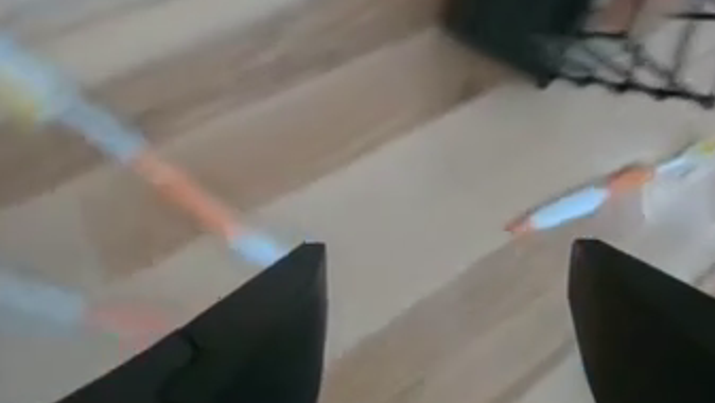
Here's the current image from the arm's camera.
1. Please estimate the fingertips' distance from the toothbrush at [1, 71].
A) 26.7 centimetres
B) 18.7 centimetres
B
